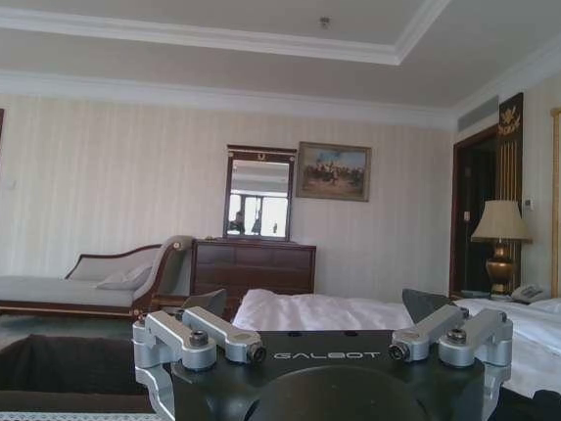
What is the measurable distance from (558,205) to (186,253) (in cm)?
305.9

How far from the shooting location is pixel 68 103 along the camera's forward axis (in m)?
4.039

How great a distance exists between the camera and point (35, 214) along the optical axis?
3.935 meters

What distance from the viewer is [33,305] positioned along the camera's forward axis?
3191 millimetres

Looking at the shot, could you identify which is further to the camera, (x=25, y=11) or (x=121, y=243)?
(x=121, y=243)

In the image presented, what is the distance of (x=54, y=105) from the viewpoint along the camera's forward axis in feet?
13.225

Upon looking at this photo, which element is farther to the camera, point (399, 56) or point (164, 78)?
point (164, 78)

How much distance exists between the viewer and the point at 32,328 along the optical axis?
129.99 inches

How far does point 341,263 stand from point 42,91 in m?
3.561

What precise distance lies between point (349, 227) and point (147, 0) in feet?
8.944

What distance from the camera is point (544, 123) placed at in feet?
9.168

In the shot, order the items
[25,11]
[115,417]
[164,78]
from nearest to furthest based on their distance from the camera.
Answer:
[115,417] < [25,11] < [164,78]

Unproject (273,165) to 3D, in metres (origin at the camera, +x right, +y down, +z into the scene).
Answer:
(-0.068, -0.469, 4.066)

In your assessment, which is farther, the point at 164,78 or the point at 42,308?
the point at 164,78

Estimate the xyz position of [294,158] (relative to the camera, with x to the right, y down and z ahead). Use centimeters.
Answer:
(14.8, -55.4, 407.7)

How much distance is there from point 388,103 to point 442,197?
118.7cm

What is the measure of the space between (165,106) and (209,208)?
1.169 metres

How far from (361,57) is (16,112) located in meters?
3.488

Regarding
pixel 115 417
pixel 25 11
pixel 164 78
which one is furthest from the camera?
pixel 164 78

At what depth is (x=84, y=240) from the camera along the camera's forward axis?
3943mm

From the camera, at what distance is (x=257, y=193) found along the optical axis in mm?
4039

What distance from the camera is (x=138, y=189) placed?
4008 mm

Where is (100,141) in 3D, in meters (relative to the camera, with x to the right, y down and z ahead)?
(-1.852, -0.713, 4.025)
